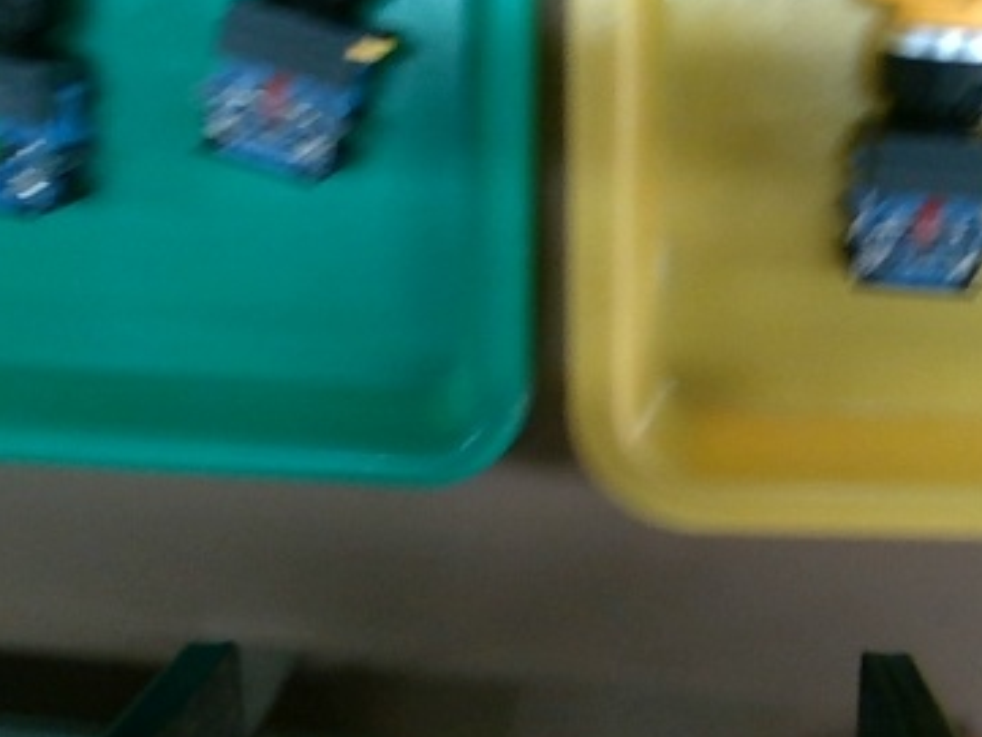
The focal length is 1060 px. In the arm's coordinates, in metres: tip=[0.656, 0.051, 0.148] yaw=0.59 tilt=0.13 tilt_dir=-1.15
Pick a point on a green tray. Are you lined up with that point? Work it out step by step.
Green tray: at (216, 316)
Where the gripper would land: (594, 408)
Gap right in the image ≈ -0.111 m
Gap up in the image ≈ 0.018 m
Image right, in the arm's axes = (cos(yaw), sin(yaw)) = (cos(0.59), sin(0.59)) = (0.831, 0.556)
Image up, in the arm's axes = (-sin(yaw), cos(yaw)) = (-0.556, 0.831)
Move = gap right · image right + gap up · image up = -0.111 · (0.831, 0.556) + 0.018 · (-0.556, 0.831) = (-0.102, -0.047) m
New position = tip + move = (0.656, 0.051) + (-0.102, -0.047) = (0.554, 0.004) m
Length of the move = √((-0.102)² + (-0.047)²) = 0.112 m
Lined up (within 0.02 m)? 0.112 ≥ 0.02, so no
